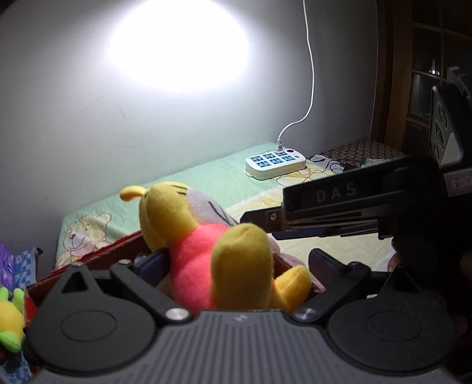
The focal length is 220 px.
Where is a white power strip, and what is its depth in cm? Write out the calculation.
Location: (271, 164)
Edges: (246, 171), (303, 156)
Span in the image = √((303 − 246)² + (171 − 156)²) = 59 px
True span ≈ 17.7 cm
Depth = focal length × true span / span in the image = 220 × 17.7 / 59 = 66.0 cm
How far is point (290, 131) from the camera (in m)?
0.87
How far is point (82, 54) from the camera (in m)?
0.34
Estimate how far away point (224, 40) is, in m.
0.54
